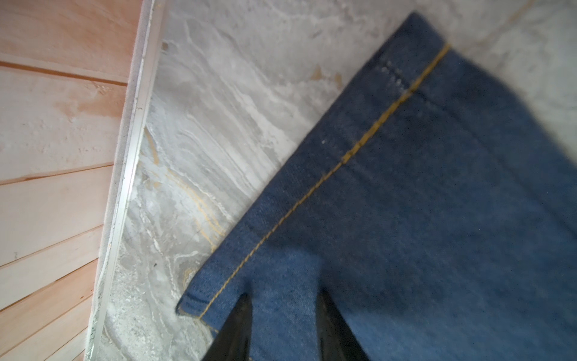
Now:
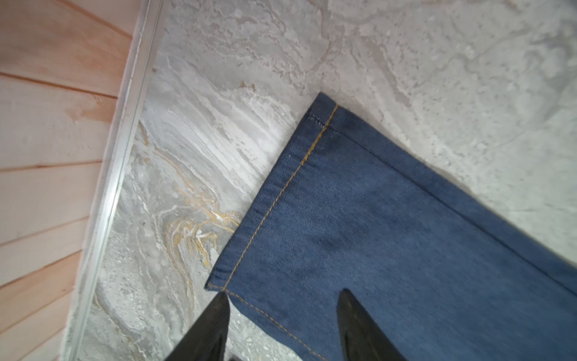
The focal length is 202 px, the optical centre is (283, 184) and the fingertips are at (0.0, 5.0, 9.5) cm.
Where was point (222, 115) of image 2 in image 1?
[274, 129]
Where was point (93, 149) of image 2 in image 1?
[100, 151]
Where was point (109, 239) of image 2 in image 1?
[115, 273]
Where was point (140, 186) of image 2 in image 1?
[149, 217]
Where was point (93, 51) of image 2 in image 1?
[85, 18]
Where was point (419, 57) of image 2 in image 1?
out of view
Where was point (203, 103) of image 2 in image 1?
[242, 105]
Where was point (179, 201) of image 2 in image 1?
[201, 246]
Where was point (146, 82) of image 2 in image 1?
[155, 66]
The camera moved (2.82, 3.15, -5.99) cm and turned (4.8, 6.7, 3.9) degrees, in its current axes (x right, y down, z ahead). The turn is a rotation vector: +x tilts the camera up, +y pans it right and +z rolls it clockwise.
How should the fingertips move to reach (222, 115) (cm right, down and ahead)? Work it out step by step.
Same point in image 1: (274, 129)
Lens distortion: small, but non-square pixels can throw off triangulation
Estimated depth ≈ 14.0 cm
Right of the camera ≈ -4.2 cm
Down from the camera ≈ -4.4 cm
From the fingertips = (right, down, depth) − fingertips = (-4.2, -4.4, 14.0) − (0.0, 5.0, 9.5) = (-4.2, -9.4, 4.5) cm
Is that point where the fingertips would close? no
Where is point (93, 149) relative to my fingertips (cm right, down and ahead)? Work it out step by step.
Same point in image 1: (100, 151)
Lens distortion: small
With the camera's turn undone = (100, 151) rotated by (-4.8, -6.7, -3.9) degrees = (52, 180)
Parallax in x = 52 − 93 = -41 px
Pixels from centre = 52 − 283 = -231 px
Depth = (focal length × move right − pixels from centre × move ahead) ÷ parallax = (202 × 2.82 − (-231) × (-5.99)) ÷ (-41) = (569.64 − 1383.69) ÷ (-41) = -814.05 ÷ (-41) = 19.9 cm
Right of the camera ≈ -18.7 cm
Down from the camera ≈ -3.2 cm
From the fingertips = (right, down, depth) − fingertips = (-18.7, -3.2, 19.9) − (0.0, 5.0, 9.5) = (-18.7, -8.2, 10.4) cm
Is that point where the fingertips would close? no
